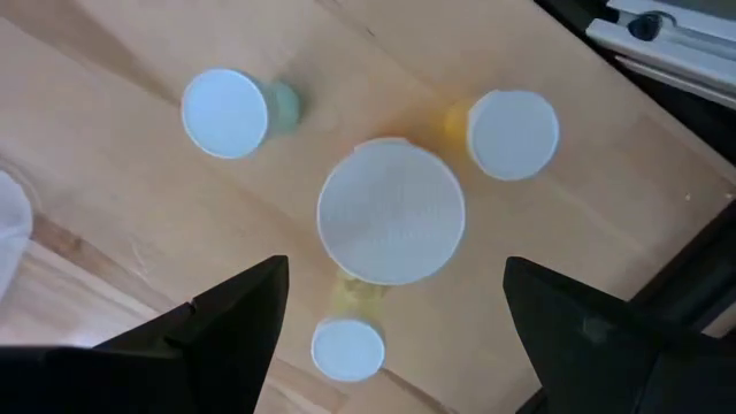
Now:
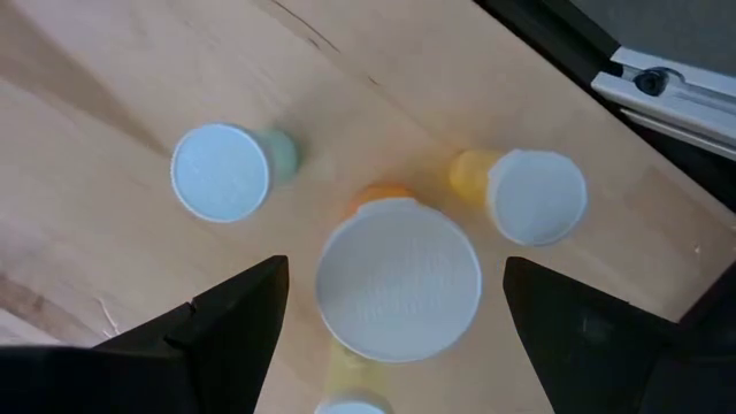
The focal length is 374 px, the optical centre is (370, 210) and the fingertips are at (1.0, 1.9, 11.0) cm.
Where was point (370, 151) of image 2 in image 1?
[369, 102]
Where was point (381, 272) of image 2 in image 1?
[373, 204]
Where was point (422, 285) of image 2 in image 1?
[410, 217]
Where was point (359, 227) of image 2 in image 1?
[355, 164]
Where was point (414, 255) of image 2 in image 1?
[402, 189]
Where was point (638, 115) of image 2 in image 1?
[633, 62]
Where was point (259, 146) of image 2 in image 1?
[259, 89]
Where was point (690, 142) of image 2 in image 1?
[683, 88]
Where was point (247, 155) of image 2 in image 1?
[249, 99]
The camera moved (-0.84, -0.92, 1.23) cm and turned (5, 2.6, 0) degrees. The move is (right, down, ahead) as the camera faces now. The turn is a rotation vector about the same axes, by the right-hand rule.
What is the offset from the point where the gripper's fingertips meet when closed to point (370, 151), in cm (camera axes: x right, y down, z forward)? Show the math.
Same point in image 1: (369, 102)
Lens distortion: small
With the camera's turn undone = (369, 102) rotated by (-5, -2.6, 0) degrees = (352, 136)
Shift in x = 352 - 370 = -18 px
Pixels from centre = 352 - 370 = -18 px
Depth = (focal length * move right - pixels from centre * move ahead) / shift = (374 * (-0.84) - (-18) * 1.23) / (-18) = (-314.16 - (-22.14)) / (-18) = -292.02 / (-18) = 16.2 cm
Right of the camera = (x - centre x) * depth / focal length = (370 - 370) * 16.2 / 374 = 0.0 cm
Down from the camera = (y - centre y) * depth / focal length = (151 - 210) * 16.2 / 374 = -2.6 cm
From the fingertips = (right, down, depth) - fingertips = (0.0, -2.6, 16.2) - (1.0, 1.9, 11.0) = (-1.0, -4.5, 5.2) cm
Between the fingers? no
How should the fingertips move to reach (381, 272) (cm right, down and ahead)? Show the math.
Same point in image 1: (373, 204)
Lens distortion: small
With the camera's turn undone = (373, 204) rotated by (-5, -2.6, 0) degrees = (356, 237)
Shift in y = 237 - 272 = -35 px
Pixels from centre = 237 - 210 = 27 px
Depth = (focal length * move down - pixels from centre * move ahead) / shift = (374 * (-0.92) - 27 * 1.23) / (-35) = (-344.08 - 33.21) / (-35) = -377.29 / (-35) = 10.8 cm
Right of the camera = (x - centre x) * depth / focal length = (381 - 370) * 10.8 / 374 = 0.3 cm
Down from the camera = (y - centre y) * depth / focal length = (272 - 210) * 10.8 / 374 = 1.8 cm
From the fingertips = (right, down, depth) - fingertips = (0.3, 1.8, 10.8) - (1.0, 1.9, 11.0) = (-0.7, -0.1, -0.2) cm
Between the fingers? yes
